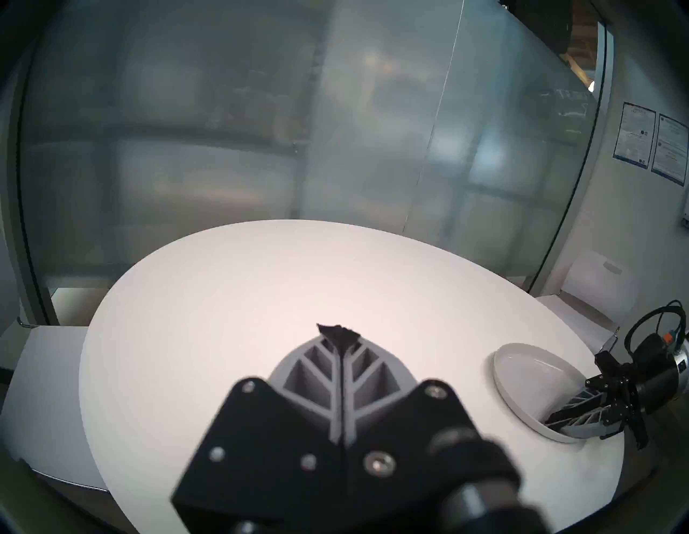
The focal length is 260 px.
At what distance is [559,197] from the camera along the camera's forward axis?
58.47 inches

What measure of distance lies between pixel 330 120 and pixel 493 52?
0.749 metres

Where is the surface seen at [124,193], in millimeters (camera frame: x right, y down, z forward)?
(-649, -214, 684)

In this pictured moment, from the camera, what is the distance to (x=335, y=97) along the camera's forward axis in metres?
0.782

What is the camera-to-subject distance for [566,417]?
25.1 cm

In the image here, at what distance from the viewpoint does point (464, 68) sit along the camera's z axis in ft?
2.844

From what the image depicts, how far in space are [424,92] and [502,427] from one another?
100.6 centimetres

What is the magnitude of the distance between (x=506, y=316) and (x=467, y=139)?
81.6 cm

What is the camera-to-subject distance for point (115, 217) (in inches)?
27.57

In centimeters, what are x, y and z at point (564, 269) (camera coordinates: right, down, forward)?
(152.6, 3.0, 161.4)

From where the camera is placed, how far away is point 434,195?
1.094m

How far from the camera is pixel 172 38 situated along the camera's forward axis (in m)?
0.544

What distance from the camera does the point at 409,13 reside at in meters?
0.714

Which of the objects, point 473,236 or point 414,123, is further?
point 473,236

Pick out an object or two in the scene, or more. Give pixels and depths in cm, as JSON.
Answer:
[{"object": "light-grey plate", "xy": [530, 372], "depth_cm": 36.9}]

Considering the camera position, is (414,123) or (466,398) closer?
(466,398)

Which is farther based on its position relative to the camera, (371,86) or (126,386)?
(371,86)

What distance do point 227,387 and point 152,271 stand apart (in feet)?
0.901
